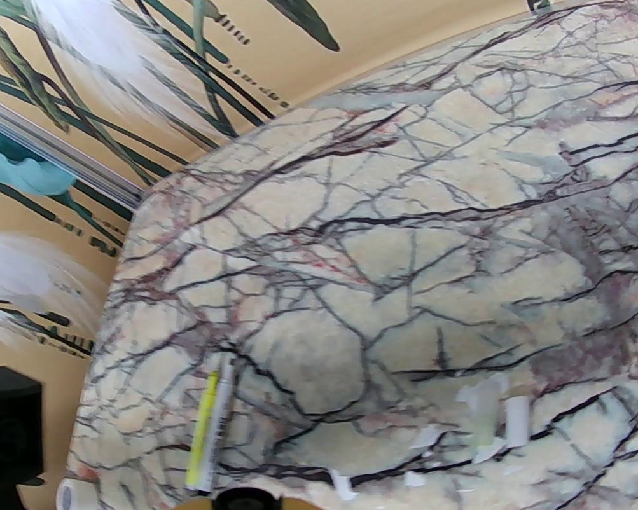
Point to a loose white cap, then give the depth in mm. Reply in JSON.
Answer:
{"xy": [515, 423], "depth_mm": 224}

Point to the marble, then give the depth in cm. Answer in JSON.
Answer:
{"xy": [391, 231], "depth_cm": 36.6}

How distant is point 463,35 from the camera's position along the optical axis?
0.416 metres

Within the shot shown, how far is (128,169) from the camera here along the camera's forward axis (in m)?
0.742

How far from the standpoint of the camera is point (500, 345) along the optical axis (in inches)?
10.45

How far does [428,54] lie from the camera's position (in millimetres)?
437

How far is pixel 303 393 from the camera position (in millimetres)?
344

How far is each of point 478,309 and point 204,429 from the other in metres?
0.267

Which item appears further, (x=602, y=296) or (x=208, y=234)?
(x=208, y=234)

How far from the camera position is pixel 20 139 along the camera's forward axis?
24.30 inches

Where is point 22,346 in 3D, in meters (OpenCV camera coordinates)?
(-0.486, 0.151, 0.572)

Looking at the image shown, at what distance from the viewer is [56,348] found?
0.625 meters

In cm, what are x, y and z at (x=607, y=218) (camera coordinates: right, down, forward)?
(21.1, -2.8, 24.9)

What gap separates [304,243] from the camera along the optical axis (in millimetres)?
424

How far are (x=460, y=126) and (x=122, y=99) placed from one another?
1.630 feet

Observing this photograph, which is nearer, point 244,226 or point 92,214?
point 244,226

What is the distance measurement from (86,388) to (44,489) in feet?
0.730

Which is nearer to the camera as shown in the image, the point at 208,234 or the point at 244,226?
the point at 244,226

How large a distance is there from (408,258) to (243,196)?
10.23 inches
